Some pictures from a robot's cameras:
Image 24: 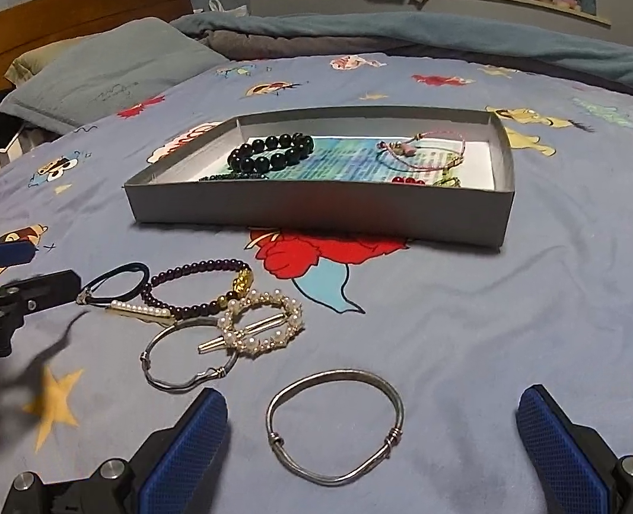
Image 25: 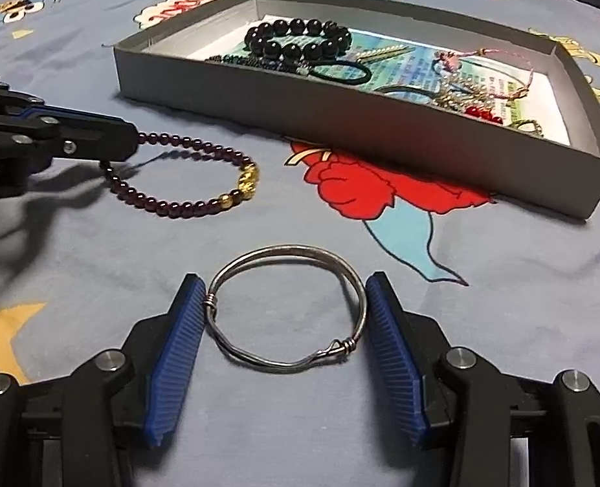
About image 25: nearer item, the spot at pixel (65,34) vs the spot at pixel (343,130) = the spot at pixel (343,130)
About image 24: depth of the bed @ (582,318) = 0.137 m
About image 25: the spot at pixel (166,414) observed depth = 0.078 m
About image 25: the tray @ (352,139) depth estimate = 0.187 m
